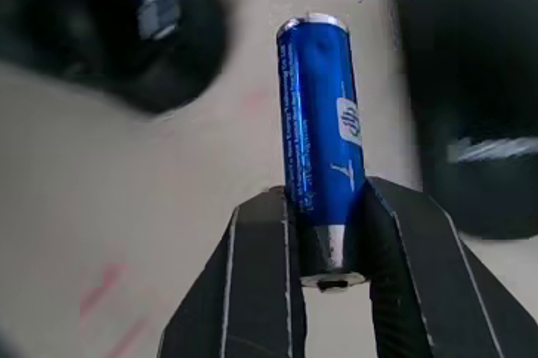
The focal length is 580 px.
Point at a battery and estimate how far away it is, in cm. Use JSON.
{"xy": [322, 153], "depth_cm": 9.2}
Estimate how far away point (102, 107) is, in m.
0.232
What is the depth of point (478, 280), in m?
0.068
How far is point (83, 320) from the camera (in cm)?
21.4
